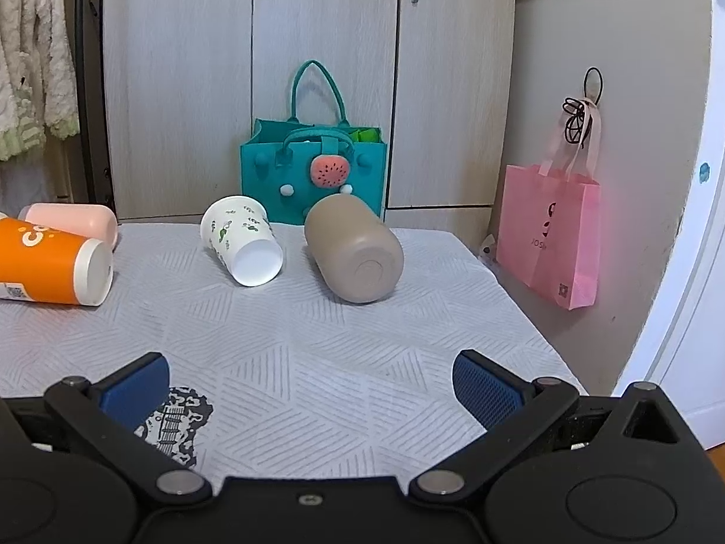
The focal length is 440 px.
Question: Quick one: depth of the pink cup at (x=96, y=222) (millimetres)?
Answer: 433

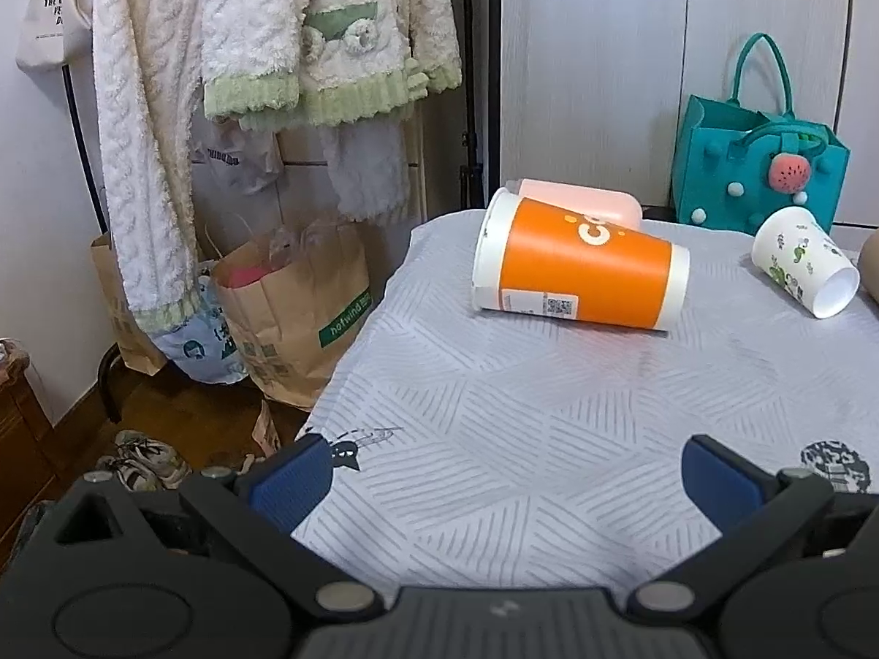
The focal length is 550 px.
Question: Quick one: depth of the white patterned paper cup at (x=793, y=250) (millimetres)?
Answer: 394

